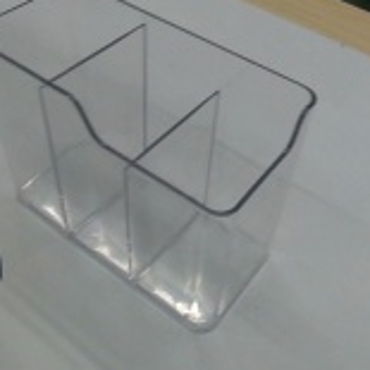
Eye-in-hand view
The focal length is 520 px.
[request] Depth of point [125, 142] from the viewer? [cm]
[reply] 25.5 cm
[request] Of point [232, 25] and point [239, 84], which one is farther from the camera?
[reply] point [232, 25]
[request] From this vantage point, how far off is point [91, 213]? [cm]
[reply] 22.6 cm
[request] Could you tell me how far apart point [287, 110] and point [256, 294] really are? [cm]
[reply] 9.3 cm
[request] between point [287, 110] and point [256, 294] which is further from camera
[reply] point [256, 294]
